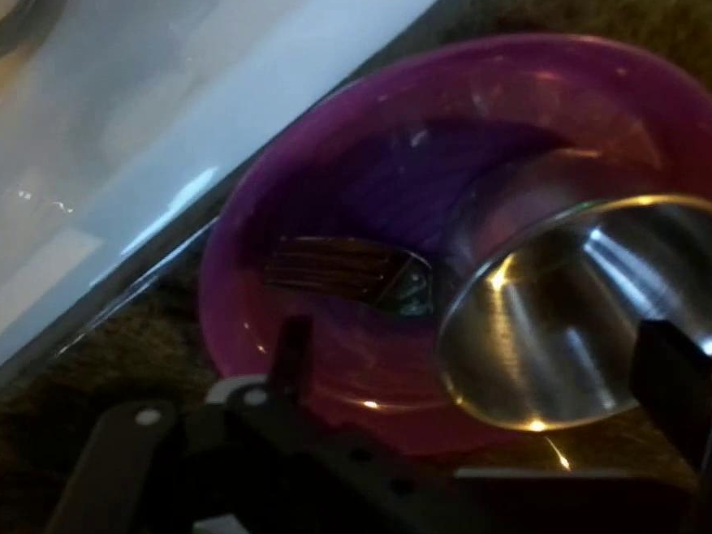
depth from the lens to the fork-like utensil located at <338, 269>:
0.210 meters
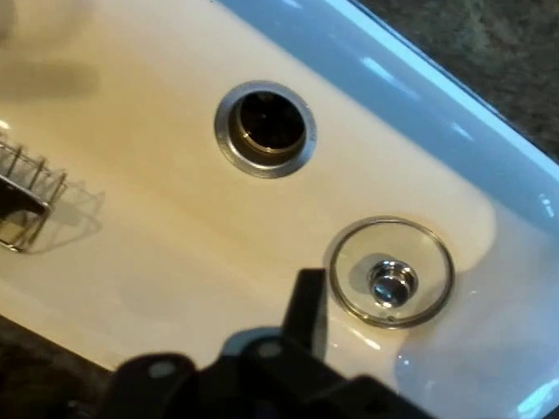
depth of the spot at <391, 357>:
0.779 meters
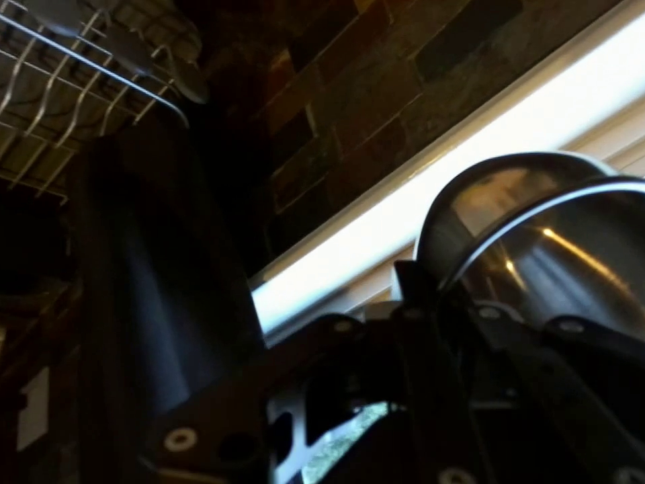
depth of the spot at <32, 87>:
0.515 meters
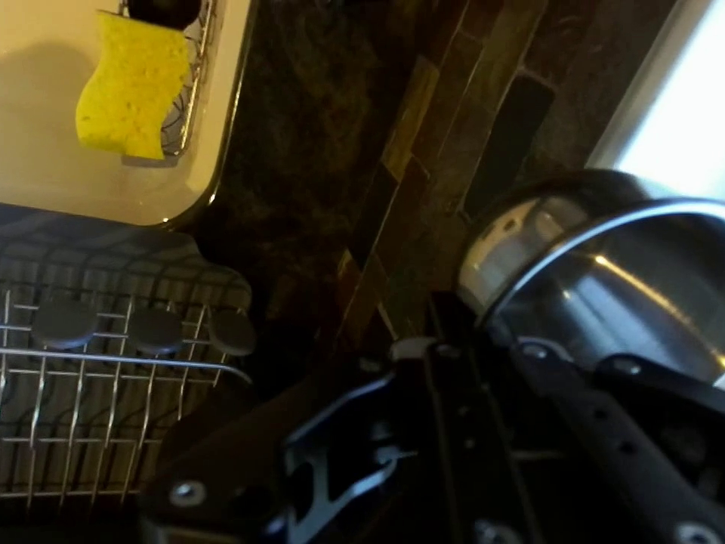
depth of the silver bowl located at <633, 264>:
0.184 meters
